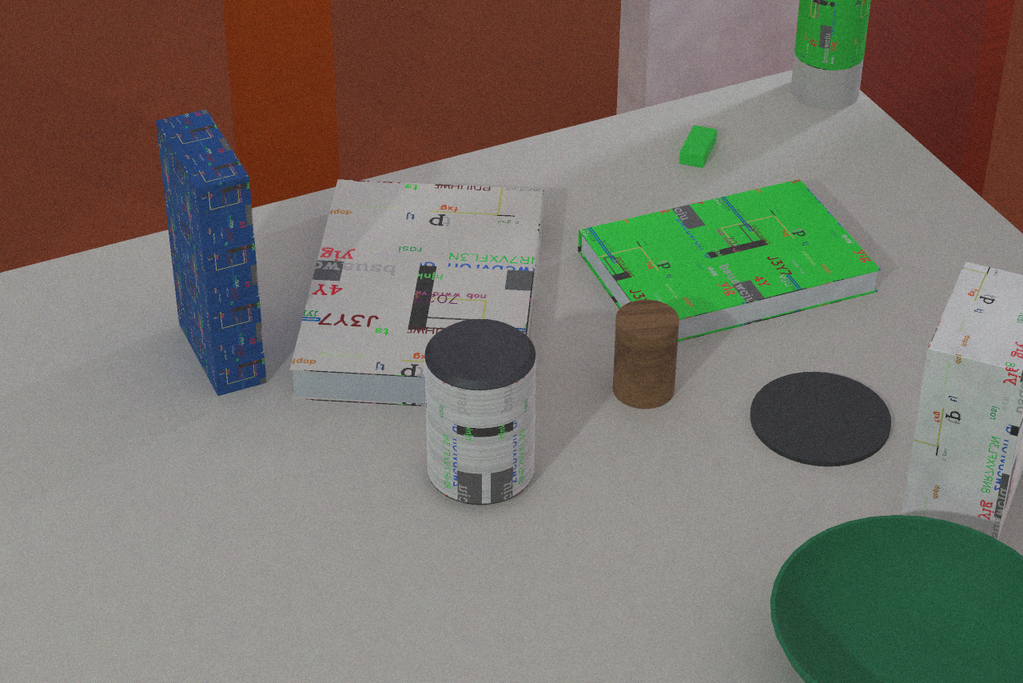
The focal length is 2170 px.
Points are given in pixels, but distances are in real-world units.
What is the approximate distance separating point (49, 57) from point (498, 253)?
2.031 meters

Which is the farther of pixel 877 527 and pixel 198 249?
pixel 198 249

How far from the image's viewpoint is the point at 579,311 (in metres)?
1.656

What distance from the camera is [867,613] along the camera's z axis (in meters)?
1.396

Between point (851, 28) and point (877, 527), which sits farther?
point (851, 28)

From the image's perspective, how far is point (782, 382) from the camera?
5.195 ft

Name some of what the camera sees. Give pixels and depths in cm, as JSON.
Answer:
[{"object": "cylinder", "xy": [645, 353], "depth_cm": 153.4}]

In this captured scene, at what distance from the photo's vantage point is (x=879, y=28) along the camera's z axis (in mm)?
2855

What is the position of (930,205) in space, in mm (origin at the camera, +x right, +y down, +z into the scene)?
(342, -111, 1769)

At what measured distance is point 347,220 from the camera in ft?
5.579

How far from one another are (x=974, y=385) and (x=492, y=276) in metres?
0.412

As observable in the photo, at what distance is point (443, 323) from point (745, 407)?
230 mm

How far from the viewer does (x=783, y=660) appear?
137.3cm

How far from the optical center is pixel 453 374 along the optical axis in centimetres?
142.1

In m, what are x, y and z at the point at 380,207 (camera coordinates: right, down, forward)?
(-0.103, -0.106, 1.715)

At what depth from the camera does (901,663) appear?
1365 millimetres

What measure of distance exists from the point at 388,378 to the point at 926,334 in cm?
41.0

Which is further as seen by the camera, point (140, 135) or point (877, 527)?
point (140, 135)
